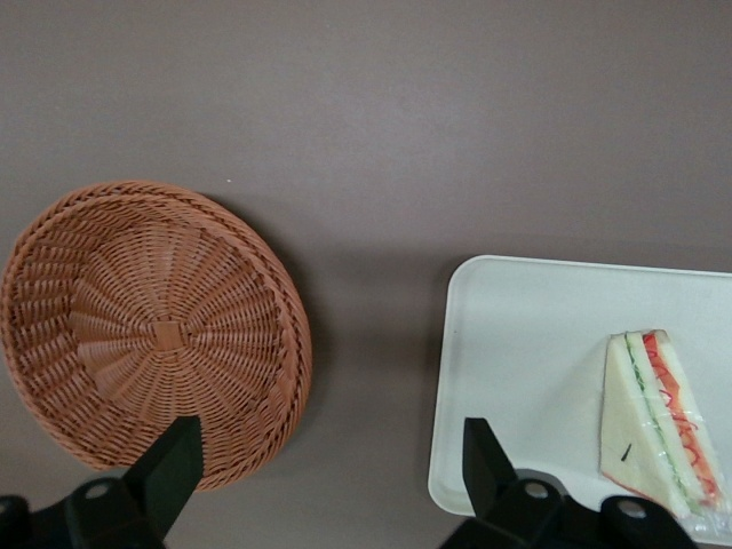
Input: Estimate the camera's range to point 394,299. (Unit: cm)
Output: The camera is separated from point 394,299 by 41.8 cm.
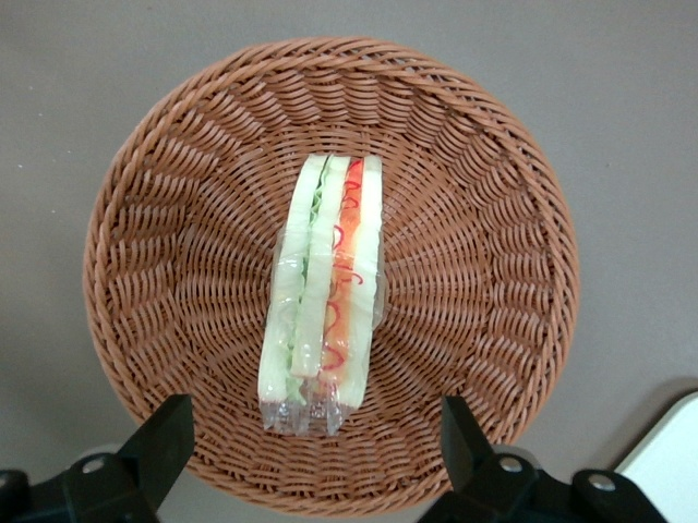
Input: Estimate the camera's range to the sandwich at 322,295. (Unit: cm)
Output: The camera is separated from the sandwich at 322,295 by 19.4 cm.
